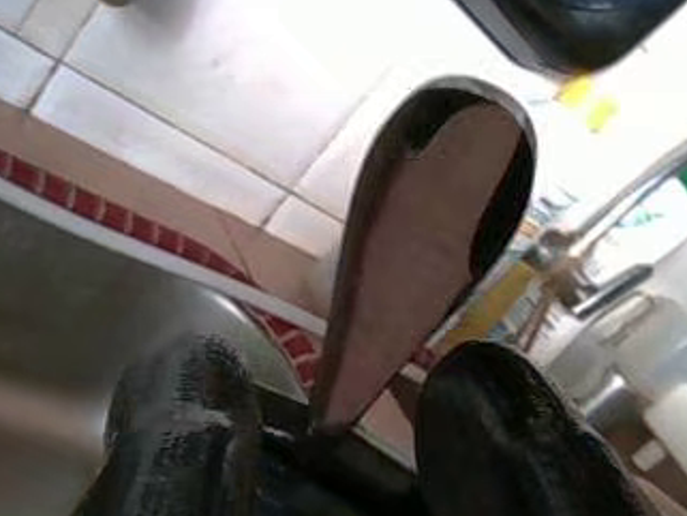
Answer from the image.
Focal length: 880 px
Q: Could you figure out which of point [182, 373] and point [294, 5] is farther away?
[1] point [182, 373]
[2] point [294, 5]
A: [2]
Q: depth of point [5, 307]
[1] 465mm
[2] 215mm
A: [1]
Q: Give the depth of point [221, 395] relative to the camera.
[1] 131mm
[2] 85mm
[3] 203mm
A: [2]
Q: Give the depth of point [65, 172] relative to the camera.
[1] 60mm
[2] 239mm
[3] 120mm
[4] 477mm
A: [4]
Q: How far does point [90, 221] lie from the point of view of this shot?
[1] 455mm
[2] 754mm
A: [1]
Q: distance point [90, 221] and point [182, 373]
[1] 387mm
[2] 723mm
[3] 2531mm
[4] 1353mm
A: [1]
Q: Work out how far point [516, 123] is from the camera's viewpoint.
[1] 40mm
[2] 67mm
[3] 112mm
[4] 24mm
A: [3]
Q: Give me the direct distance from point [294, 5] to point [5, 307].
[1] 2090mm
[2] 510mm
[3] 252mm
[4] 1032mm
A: [3]
